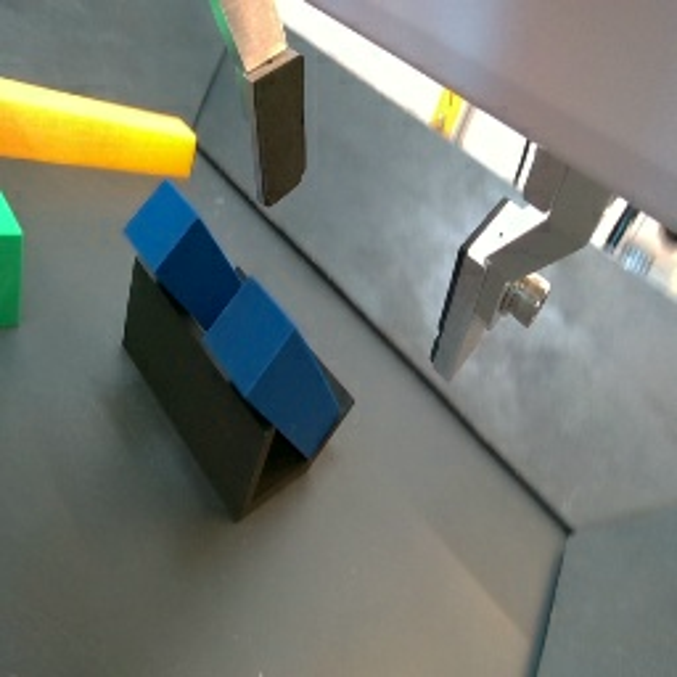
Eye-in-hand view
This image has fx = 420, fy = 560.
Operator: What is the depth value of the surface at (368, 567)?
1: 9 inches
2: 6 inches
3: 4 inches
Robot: 1
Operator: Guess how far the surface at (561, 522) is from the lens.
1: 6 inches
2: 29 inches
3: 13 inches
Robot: 3
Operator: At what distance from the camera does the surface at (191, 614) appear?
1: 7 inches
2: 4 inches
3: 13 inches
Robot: 1
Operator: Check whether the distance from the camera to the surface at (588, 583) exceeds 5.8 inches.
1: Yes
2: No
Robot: 1
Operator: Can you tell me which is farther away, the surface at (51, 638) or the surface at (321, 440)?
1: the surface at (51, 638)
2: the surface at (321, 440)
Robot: 2
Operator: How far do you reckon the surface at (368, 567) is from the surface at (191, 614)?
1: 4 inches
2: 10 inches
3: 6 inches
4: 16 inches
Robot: 1
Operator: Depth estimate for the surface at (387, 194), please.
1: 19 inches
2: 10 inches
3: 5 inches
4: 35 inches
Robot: 1
